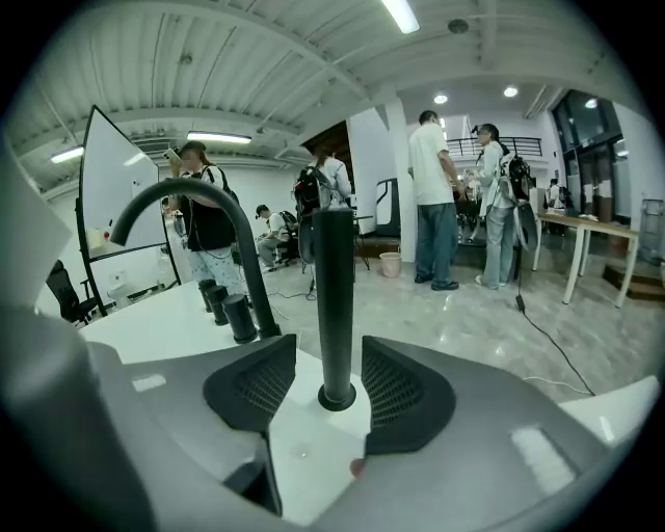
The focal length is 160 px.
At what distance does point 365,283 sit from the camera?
1743 mm

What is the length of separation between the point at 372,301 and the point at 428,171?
4.076ft

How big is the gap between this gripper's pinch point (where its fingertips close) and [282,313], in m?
1.35

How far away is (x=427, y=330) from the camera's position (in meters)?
0.89

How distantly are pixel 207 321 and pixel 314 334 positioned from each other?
82.7 cm

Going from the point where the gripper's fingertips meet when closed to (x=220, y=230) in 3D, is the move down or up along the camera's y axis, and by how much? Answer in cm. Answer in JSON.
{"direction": "up", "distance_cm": 27.2}

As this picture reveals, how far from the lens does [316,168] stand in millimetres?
1200

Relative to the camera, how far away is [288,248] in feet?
9.83

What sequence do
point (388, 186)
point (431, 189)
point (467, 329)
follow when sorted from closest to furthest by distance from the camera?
point (467, 329) < point (431, 189) < point (388, 186)

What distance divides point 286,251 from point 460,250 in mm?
3135

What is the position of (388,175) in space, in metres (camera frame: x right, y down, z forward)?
(1.169, -1.743, 2.844)

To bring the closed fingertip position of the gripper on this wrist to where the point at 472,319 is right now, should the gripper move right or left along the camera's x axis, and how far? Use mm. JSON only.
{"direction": "right", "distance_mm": 1018}

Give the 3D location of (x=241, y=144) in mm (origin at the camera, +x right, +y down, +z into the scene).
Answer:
(-2044, -2681, 2848)

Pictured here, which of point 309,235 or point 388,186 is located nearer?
point 309,235

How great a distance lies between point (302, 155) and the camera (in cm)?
382.3

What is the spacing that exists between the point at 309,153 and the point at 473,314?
4655 mm

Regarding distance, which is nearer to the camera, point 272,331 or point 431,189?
point 272,331

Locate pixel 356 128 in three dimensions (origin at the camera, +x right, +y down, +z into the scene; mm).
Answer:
(488, -2435, 2354)

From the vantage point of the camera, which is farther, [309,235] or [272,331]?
[309,235]

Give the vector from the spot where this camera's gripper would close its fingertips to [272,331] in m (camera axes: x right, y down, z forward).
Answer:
(-0.081, 0.055, 0.113)

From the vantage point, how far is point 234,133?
7.325 feet

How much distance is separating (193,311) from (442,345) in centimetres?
118.8

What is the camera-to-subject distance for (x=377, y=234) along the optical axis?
287.9 cm

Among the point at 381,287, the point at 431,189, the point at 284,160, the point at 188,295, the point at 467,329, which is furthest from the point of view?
the point at 284,160

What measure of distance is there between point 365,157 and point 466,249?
7.703 feet

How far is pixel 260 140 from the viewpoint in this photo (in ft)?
9.25

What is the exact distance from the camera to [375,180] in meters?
2.72
